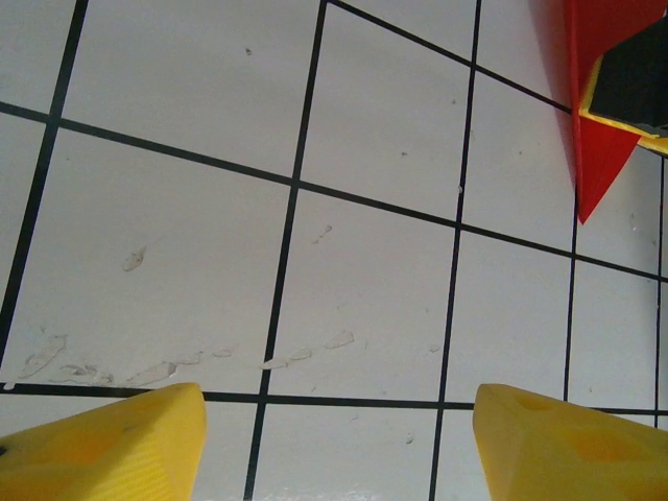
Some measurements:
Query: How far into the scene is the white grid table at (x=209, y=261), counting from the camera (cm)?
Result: About 17.8 cm.
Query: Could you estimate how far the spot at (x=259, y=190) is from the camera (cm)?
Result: 18.9 cm or so.
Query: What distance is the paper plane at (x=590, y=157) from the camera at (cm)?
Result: About 28.0 cm.
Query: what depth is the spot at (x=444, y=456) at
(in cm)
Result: The camera is 22.2 cm from the spot at (x=444, y=456).
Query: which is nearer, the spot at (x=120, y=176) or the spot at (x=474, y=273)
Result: It's the spot at (x=120, y=176).
